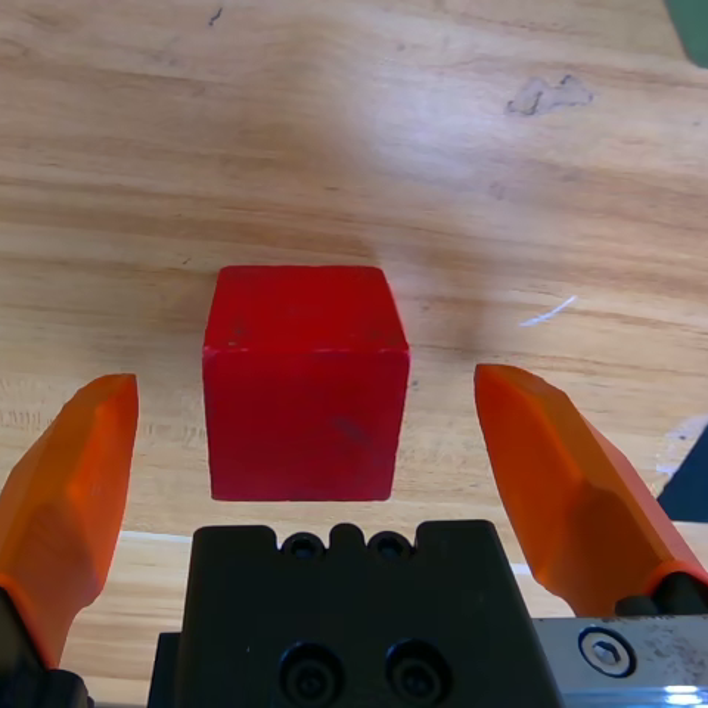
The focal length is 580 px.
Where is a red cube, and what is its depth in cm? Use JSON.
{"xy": [307, 357], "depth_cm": 10.5}
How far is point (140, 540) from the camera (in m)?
0.196
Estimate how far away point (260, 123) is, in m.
0.126
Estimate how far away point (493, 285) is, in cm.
14.5
